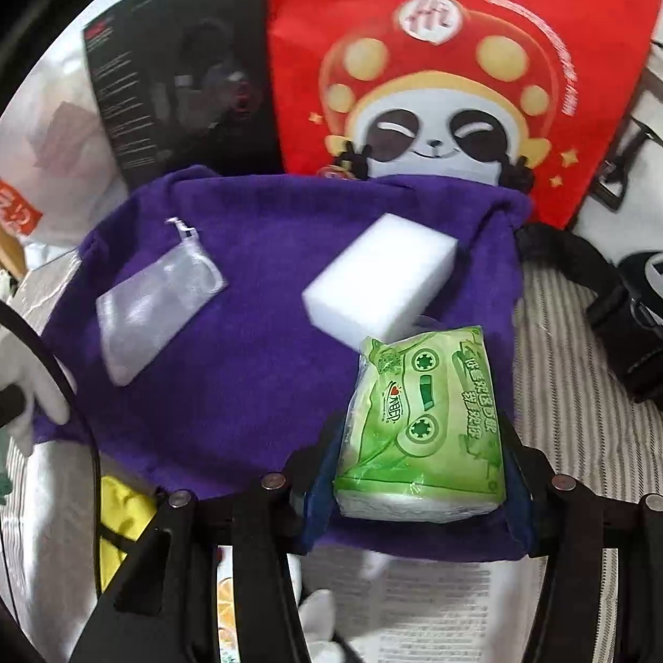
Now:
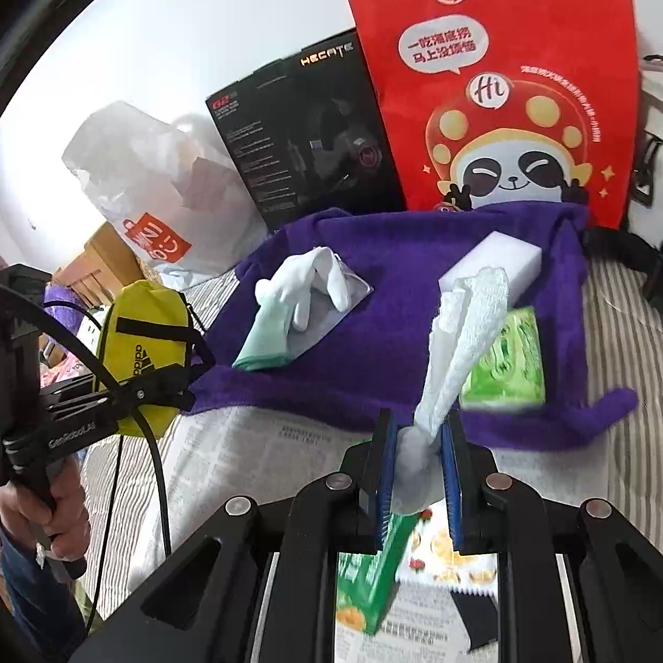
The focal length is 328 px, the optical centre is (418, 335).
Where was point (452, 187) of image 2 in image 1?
[347, 146]
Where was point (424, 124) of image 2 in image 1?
[324, 55]
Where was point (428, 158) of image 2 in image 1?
[319, 103]
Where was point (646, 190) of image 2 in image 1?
[615, 189]
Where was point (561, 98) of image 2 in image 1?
[533, 47]
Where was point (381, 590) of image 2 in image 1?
out of view
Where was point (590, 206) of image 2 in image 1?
[533, 196]
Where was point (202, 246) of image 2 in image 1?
[54, 214]
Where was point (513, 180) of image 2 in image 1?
[435, 145]
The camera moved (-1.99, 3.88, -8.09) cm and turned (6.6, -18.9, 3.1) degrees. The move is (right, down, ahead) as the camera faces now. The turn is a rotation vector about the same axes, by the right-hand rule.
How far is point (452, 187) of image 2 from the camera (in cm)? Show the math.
Same point in image 1: (347, 146)
Lens distortion: too large to triangulate
Estimated depth ≈ 29.3 cm
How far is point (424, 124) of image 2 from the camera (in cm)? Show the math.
Same point in image 1: (324, 55)
Lens distortion: too large to triangulate
Estimated depth ≈ 25.2 cm
